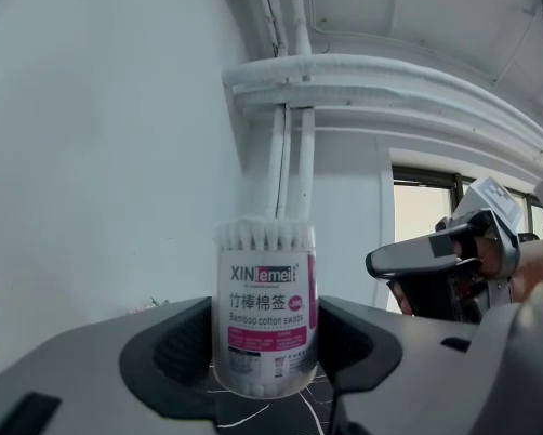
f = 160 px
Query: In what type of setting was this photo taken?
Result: An indoor room with white walls
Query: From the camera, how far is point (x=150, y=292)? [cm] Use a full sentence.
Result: Point (x=150, y=292) sits 51.4 cm from the camera.
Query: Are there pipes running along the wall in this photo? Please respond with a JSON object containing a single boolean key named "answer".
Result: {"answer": true}
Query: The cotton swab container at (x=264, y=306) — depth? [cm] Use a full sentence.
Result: In camera coordinates, the cotton swab container at (x=264, y=306) has a depth of 7.6 cm.
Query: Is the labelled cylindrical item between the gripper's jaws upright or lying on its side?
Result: Upright
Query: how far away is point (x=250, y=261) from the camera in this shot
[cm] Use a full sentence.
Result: The estimated depth of point (x=250, y=261) from the camera is 8.1 cm.
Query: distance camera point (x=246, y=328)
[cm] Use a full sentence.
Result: The range from the camera to point (x=246, y=328) is 7.5 cm.
